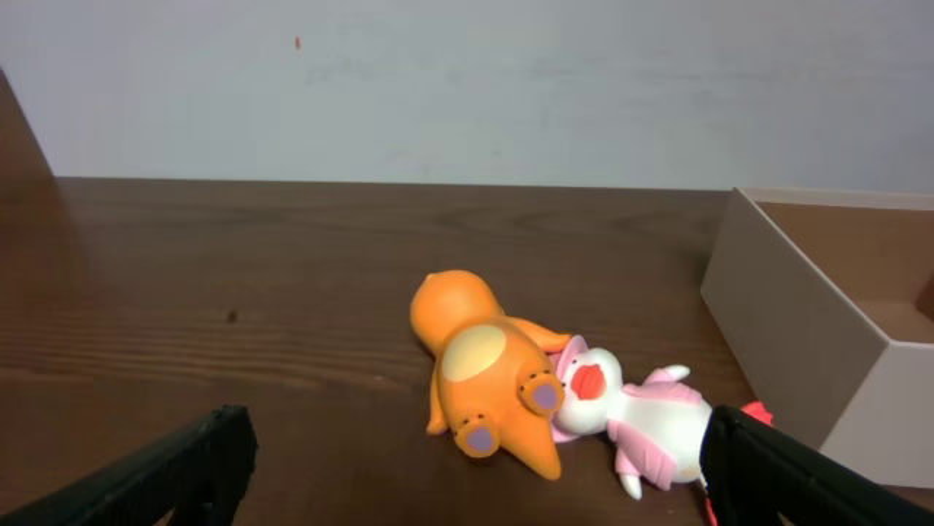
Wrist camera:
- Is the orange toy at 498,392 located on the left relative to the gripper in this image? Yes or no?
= no
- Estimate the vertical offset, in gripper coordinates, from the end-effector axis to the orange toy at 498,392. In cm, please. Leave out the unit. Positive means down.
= 9.5
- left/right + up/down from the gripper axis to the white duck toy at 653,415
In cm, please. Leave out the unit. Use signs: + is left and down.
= -9.9, 11.5
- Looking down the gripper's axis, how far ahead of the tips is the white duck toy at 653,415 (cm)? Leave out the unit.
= 12.4
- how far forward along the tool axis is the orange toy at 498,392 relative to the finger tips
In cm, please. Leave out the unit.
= 12.0
